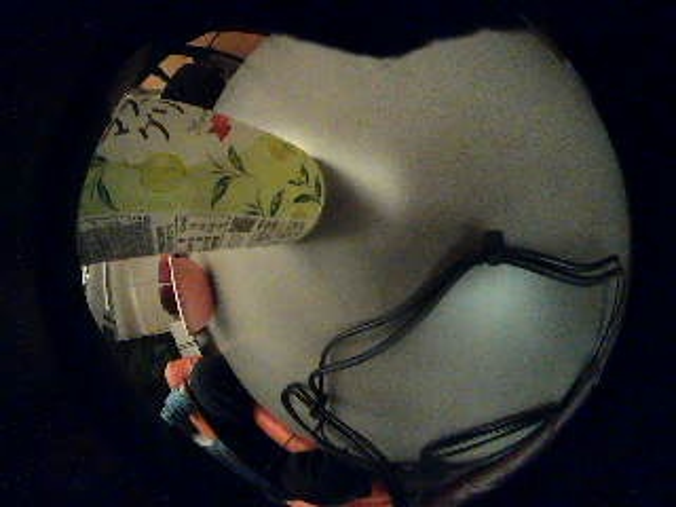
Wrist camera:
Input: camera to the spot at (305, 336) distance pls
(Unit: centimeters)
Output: ~12.2 centimeters
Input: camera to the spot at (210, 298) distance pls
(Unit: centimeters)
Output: ~20.6 centimeters
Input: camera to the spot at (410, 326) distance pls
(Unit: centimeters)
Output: ~7.4 centimeters
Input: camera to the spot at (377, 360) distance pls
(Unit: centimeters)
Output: ~9.1 centimeters
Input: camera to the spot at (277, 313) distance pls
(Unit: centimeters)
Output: ~13.5 centimeters
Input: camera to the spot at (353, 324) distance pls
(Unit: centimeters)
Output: ~9.9 centimeters
